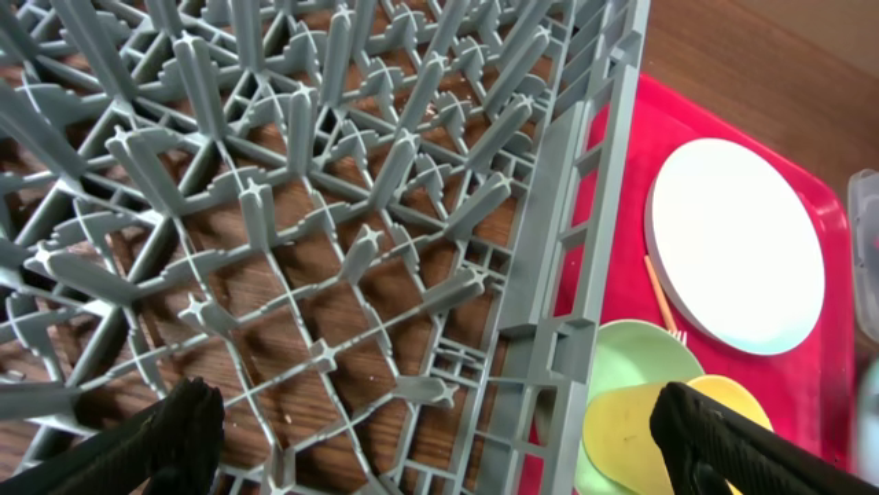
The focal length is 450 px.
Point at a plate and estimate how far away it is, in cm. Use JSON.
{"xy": [735, 248], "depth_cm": 38.1}
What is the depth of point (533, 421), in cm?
23.9
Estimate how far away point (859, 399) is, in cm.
38.7
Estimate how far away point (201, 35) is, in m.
0.28
